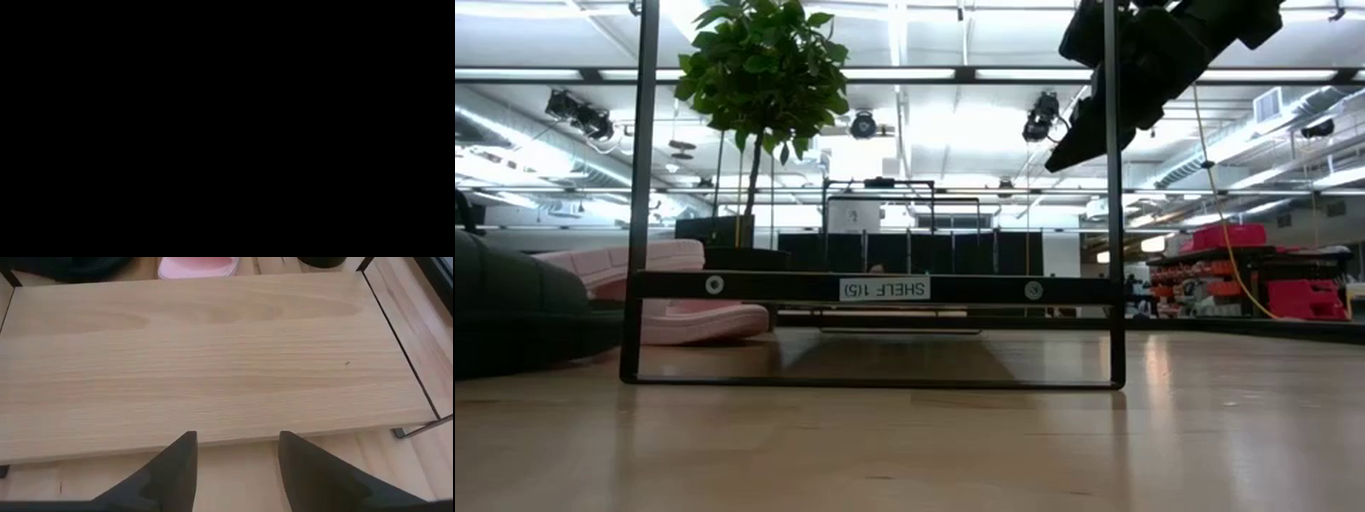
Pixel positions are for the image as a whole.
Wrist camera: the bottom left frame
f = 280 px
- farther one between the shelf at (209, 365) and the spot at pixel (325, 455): shelf at (209, 365)
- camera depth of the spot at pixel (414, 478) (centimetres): 26.5
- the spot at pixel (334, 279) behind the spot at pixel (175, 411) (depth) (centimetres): 9.9
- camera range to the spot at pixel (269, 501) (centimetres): 24.8
